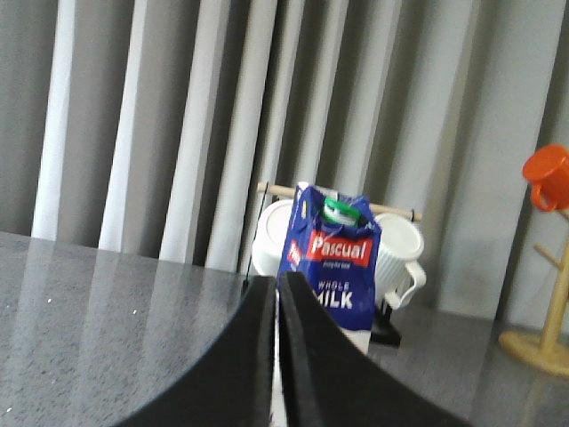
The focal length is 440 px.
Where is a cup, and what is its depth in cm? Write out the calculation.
Pixel: (402, 244)
Opposite edges: (400, 215), (400, 307)
Apparent span = 307 − 215 = 92 px
Physical span ≈ 12.2 cm
Depth = focal length × physical span ÷ apparent span = 440 × 12.2 ÷ 92 = 58.3 cm
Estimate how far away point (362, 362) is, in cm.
7.3
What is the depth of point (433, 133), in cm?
74.4
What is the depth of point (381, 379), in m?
0.068
